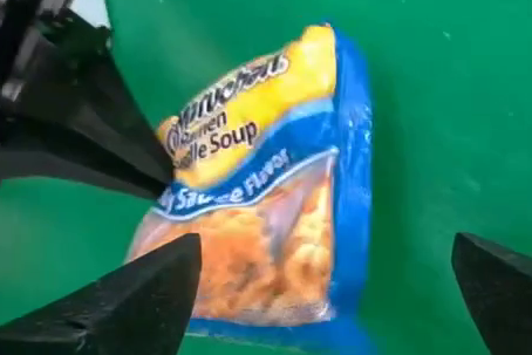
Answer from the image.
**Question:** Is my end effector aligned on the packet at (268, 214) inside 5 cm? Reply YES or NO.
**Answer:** YES

